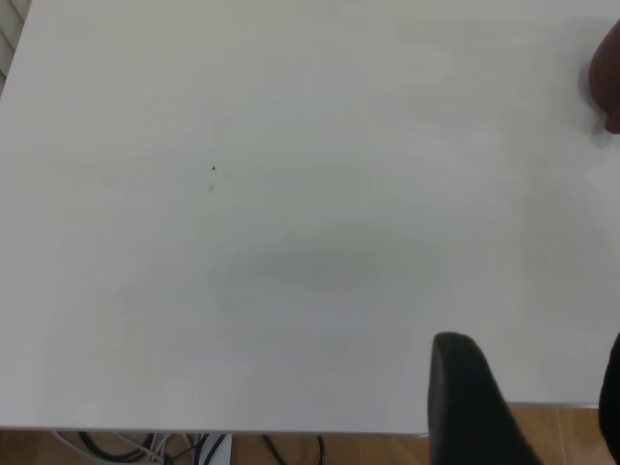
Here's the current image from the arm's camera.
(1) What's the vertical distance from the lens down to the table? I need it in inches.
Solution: 18.8
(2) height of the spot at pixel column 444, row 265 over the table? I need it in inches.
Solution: 0.0
